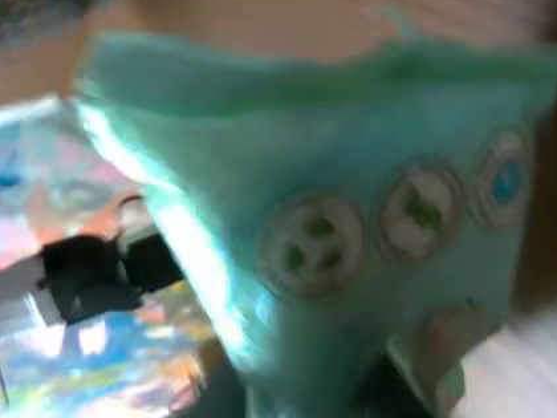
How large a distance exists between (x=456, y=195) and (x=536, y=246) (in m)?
0.048

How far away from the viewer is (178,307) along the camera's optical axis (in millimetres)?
1505

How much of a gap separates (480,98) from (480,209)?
20 millimetres

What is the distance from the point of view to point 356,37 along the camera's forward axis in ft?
0.452

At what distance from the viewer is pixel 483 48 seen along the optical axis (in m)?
0.098

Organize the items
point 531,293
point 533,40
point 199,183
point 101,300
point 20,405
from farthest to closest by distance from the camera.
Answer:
1. point 20,405
2. point 101,300
3. point 531,293
4. point 533,40
5. point 199,183

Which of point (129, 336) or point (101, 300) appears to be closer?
point (101, 300)

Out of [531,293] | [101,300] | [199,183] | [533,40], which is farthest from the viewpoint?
[101,300]

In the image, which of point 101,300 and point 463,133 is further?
point 101,300

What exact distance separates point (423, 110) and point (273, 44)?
13.7 centimetres

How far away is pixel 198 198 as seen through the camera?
63 mm

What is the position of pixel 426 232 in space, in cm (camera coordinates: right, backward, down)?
(2.5, -7.2, 0.4)

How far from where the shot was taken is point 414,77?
68 mm

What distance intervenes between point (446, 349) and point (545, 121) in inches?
2.10

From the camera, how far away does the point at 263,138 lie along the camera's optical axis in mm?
61

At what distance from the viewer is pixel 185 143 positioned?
6.3 centimetres

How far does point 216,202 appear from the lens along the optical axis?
62 millimetres

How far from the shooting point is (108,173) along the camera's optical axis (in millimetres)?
1051

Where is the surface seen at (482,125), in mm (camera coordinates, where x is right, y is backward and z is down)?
(34, -71, -14)

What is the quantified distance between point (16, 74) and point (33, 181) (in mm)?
251

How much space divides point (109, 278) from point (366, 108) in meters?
0.458

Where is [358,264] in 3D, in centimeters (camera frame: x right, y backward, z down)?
(1.2, -6.6, 0.9)

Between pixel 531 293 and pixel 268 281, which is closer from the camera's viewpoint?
pixel 268 281
